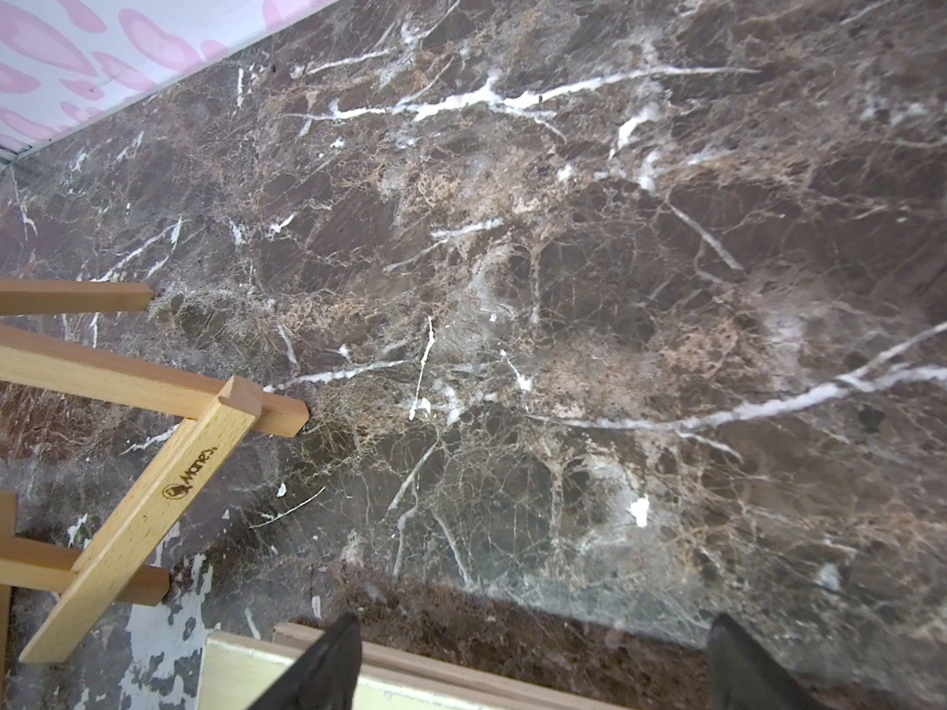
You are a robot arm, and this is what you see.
remaining end effector advance to the back easel at pixel x=140, y=500:
95 millimetres
lateral correction for the back easel at pixel x=140, y=500:
left
